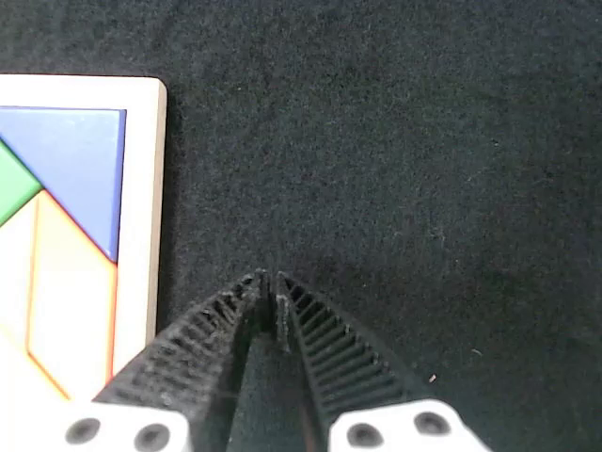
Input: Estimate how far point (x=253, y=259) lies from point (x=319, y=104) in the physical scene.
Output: 2.2 inches
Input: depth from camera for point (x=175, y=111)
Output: 5.5 inches
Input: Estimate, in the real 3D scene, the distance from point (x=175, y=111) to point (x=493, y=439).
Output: 5.6 inches
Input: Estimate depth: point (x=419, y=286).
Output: 5.3 inches
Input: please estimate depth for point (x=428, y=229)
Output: 5.4 inches
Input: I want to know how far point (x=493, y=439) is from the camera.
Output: 5.1 inches
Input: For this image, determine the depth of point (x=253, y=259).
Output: 5.4 inches
